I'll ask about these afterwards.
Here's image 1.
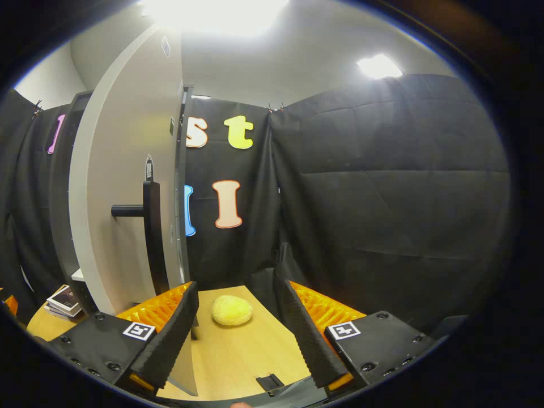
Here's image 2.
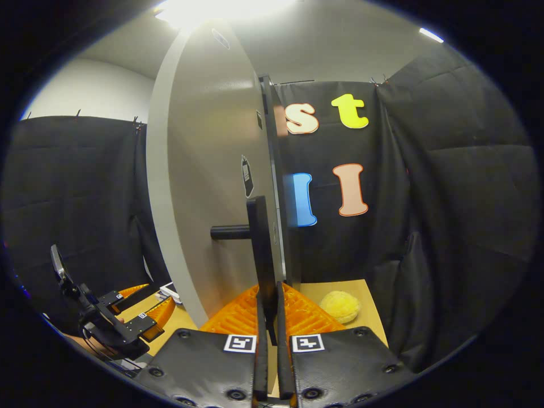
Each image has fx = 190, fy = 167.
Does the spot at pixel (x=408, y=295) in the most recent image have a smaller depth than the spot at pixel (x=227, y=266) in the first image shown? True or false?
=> true
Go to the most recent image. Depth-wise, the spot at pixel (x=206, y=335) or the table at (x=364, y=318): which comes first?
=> the spot at pixel (x=206, y=335)
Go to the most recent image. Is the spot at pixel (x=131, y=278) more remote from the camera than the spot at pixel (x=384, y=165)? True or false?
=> true
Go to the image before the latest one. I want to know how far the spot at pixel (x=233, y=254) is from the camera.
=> 99.5 centimetres
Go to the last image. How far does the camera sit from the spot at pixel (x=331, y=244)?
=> 80.8 centimetres
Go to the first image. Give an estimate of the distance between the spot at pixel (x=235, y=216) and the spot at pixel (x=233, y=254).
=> 25.3 centimetres
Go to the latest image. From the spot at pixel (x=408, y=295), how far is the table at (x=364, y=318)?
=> 31.9 centimetres
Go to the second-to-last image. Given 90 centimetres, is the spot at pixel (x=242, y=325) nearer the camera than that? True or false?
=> true
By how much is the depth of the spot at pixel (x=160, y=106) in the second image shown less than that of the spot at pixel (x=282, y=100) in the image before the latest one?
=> 116.6 centimetres
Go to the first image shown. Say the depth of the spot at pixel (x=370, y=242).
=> 65.6 centimetres
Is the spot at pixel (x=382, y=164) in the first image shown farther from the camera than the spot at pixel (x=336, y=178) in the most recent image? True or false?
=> false
